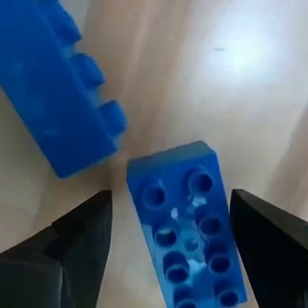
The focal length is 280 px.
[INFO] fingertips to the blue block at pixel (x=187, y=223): 1.2 cm
